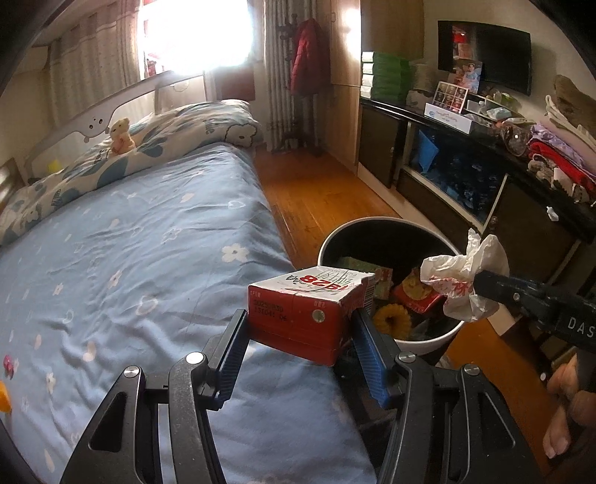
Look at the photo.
- distance from camera to the bed at pixel <148, 242>: 36.1 cm
- the trash bin or the surface at <282, 189> in front: the trash bin
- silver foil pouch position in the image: not in this picture
